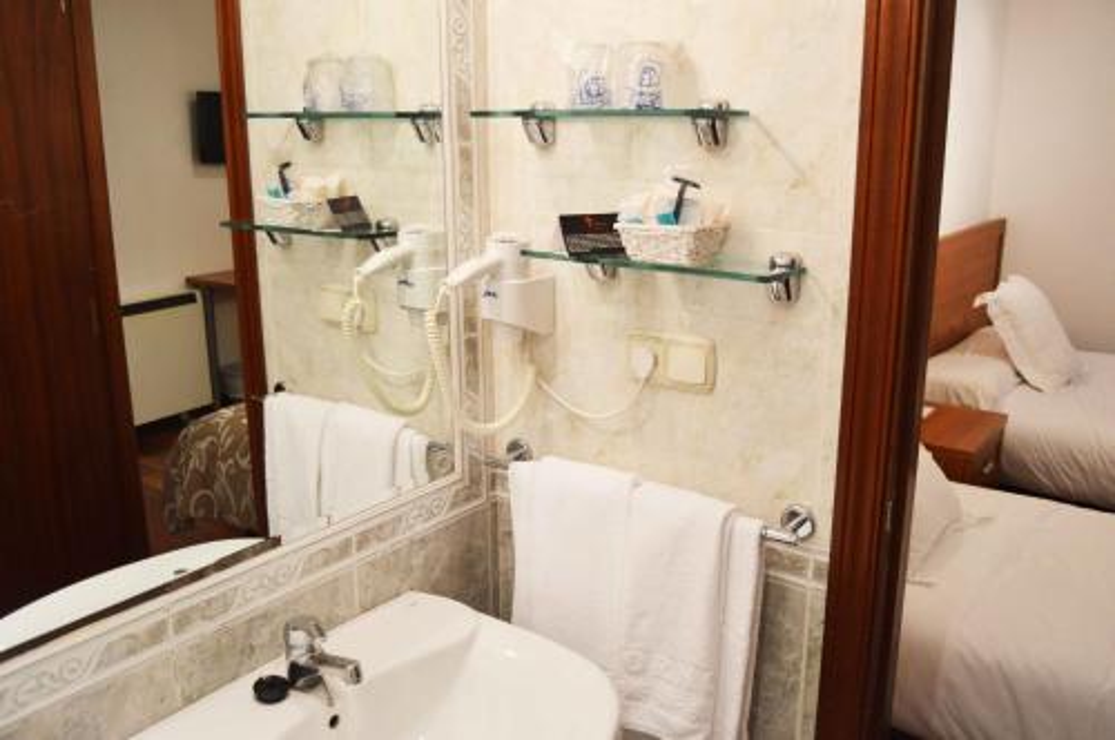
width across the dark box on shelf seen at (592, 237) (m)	0.11
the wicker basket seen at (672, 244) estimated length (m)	0.16
